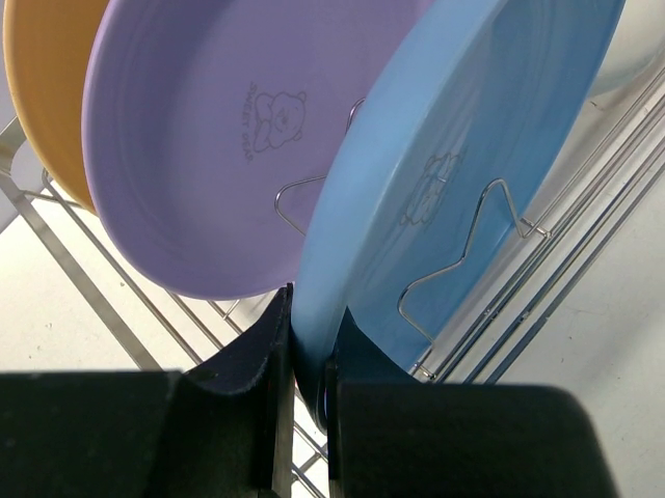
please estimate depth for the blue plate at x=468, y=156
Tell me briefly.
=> The depth of the blue plate at x=468, y=156 is 0.189 m.
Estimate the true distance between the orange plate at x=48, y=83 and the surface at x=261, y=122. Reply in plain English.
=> Straight-line distance, the orange plate at x=48, y=83 to the surface at x=261, y=122: 0.091 m.
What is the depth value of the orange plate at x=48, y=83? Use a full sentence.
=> From the lens, the orange plate at x=48, y=83 is about 0.169 m away.
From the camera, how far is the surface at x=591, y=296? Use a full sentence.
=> The range from the camera to the surface at x=591, y=296 is 0.247 m.
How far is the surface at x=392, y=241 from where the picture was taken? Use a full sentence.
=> From the look of it, the surface at x=392, y=241 is 0.172 m from the camera.
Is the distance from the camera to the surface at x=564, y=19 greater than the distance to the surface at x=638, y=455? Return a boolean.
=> false
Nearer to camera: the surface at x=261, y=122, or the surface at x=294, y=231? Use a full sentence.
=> Comparing the surface at x=261, y=122 with the surface at x=294, y=231, the nearer to the camera is the surface at x=261, y=122.
